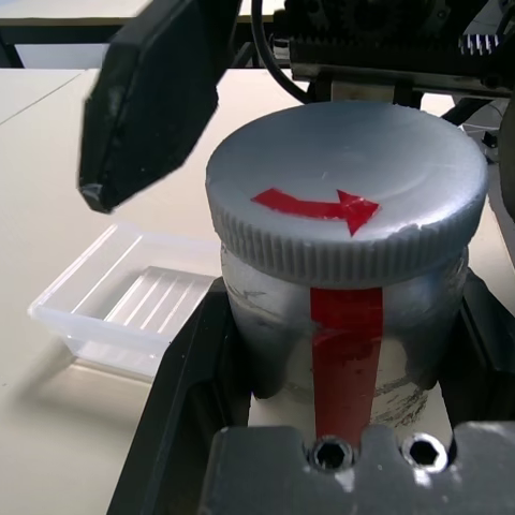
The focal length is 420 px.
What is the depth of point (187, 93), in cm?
10.0
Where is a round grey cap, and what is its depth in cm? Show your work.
Pixel: (333, 193)
Endpoints: (208, 195), (485, 195)
Size in pixels = 485 - 208 = 277 px
Physical size ≈ 5.3 cm
Depth = focal length · physical size / size in pixels = 420 · 5.3 / 277 = 8.0 cm
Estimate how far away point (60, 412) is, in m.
0.230
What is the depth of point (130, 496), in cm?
6.9
